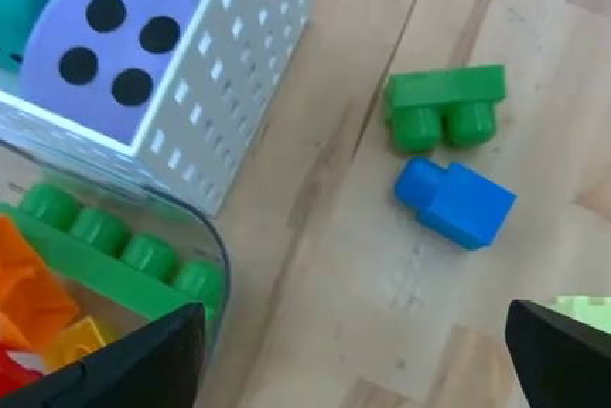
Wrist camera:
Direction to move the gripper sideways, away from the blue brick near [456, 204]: left.
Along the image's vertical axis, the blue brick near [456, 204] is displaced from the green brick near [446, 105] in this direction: down.
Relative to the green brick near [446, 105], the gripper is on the left.
